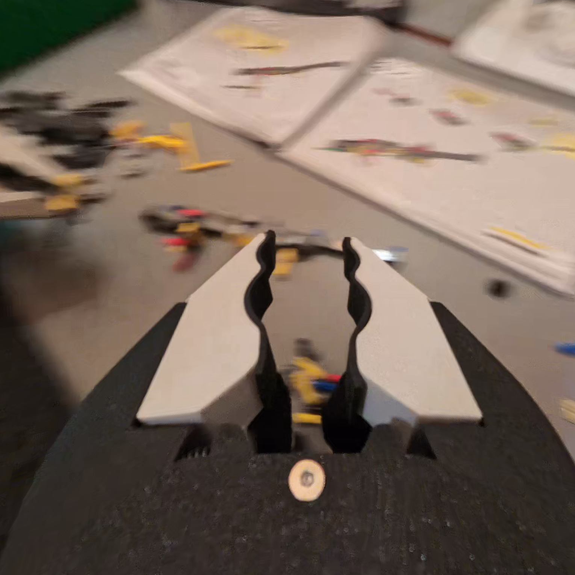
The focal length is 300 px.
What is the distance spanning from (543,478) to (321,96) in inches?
13.13

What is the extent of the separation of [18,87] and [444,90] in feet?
1.69

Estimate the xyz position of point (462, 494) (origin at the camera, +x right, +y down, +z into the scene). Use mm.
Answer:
(28, 32, 47)

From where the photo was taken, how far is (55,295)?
10.16 inches

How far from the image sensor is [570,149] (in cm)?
24.3

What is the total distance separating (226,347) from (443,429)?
0.174ft

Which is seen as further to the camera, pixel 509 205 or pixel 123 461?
pixel 509 205

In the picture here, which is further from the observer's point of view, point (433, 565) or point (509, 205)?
point (509, 205)

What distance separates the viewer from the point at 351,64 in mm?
302

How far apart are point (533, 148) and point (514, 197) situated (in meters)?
0.06

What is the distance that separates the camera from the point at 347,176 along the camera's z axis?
26.5 cm

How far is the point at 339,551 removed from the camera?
0.144 feet

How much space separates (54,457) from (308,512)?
0.05m

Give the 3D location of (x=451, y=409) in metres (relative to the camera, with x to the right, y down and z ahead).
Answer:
(0.035, 0.025, 0.063)

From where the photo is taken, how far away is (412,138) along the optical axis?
0.27 m

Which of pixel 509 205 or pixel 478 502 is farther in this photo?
pixel 509 205

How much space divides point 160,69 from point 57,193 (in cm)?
27.8

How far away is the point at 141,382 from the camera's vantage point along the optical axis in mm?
74

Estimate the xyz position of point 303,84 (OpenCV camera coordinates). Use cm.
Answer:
(1.9, -21.7, 30.9)

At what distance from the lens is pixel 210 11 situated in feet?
1.41

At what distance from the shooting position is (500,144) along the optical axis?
0.841 ft
